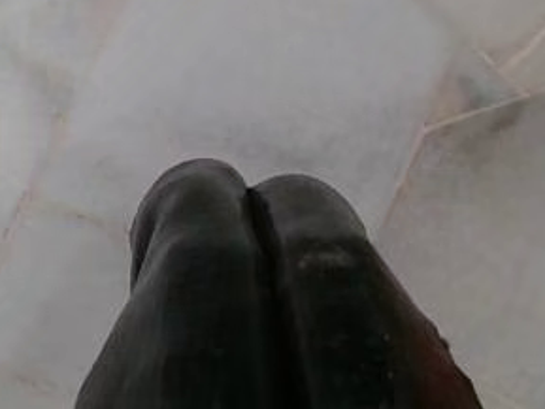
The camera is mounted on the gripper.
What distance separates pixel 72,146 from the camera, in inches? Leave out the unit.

26.0

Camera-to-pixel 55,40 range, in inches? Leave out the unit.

26.2

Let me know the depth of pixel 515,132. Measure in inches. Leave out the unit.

26.9

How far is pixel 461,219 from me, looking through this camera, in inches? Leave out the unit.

26.7

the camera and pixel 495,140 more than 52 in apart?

no

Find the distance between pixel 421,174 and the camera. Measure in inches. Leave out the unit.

26.6

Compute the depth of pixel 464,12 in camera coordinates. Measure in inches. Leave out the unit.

27.0

